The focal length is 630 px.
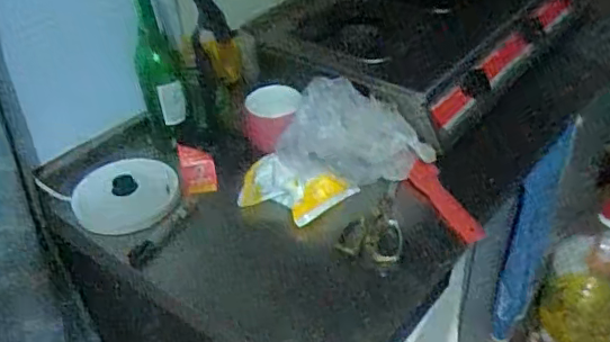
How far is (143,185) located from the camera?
0.937m

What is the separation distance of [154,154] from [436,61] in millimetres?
525

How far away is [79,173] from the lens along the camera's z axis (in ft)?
3.202

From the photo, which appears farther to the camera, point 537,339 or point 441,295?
point 537,339

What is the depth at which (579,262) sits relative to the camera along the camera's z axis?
1031 mm

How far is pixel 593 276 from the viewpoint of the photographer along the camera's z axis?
109.9cm

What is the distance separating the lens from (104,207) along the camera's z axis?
928 mm

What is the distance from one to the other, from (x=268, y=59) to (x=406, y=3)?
0.290 meters

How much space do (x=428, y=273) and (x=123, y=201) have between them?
452 millimetres

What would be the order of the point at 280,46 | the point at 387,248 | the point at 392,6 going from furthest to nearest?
the point at 280,46, the point at 392,6, the point at 387,248

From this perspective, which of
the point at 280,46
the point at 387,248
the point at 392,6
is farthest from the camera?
the point at 280,46

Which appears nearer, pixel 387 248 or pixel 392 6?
pixel 387 248

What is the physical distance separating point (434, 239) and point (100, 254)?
474 millimetres

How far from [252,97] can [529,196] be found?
18.11 inches

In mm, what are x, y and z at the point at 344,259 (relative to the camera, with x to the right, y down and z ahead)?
(56, 124, 890)

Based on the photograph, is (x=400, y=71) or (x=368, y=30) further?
(x=400, y=71)

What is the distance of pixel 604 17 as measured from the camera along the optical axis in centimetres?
92.0

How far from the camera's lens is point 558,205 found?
98.9 centimetres

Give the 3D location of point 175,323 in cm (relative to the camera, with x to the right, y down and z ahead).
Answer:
(-18.9, 22.2, 91.9)

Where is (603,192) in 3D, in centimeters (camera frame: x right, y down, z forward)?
(48.3, 3.5, 102.0)

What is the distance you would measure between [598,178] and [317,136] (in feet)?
1.558

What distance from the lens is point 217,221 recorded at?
2.963 feet

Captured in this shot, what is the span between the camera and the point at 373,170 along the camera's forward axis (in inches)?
35.68
